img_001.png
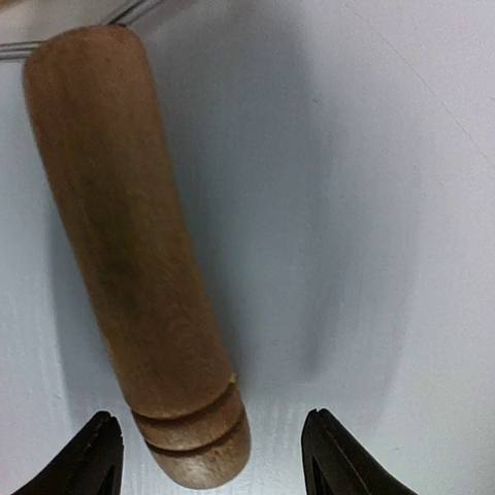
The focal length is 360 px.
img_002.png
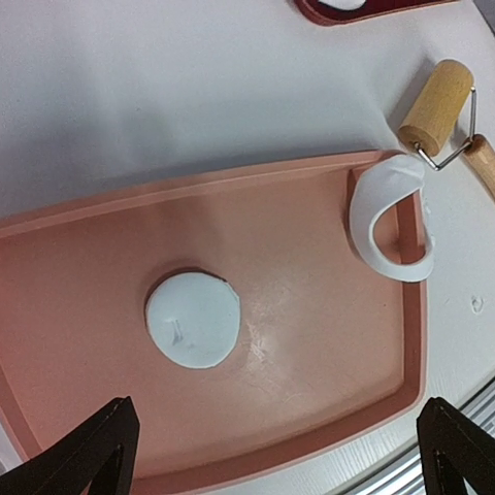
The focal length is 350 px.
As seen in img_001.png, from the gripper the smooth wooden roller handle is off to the left.
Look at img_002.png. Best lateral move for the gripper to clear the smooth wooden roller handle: left.
